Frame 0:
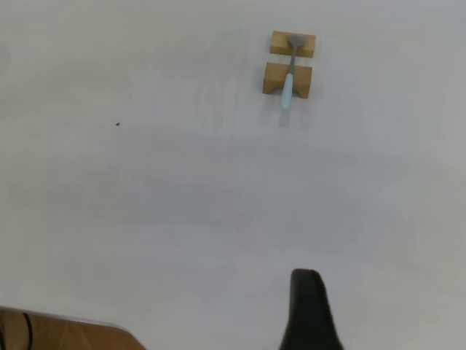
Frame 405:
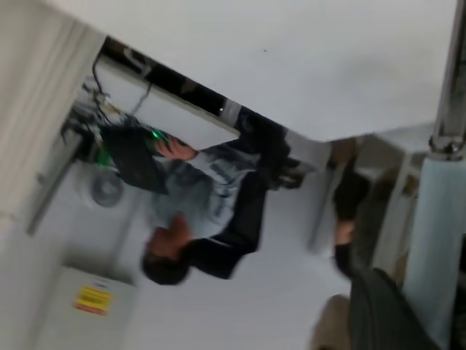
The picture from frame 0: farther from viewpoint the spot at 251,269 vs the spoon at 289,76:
the spoon at 289,76
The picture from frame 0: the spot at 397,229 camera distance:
49.9 cm
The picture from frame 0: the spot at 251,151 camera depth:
54.9 cm
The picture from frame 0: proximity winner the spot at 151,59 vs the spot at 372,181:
the spot at 372,181
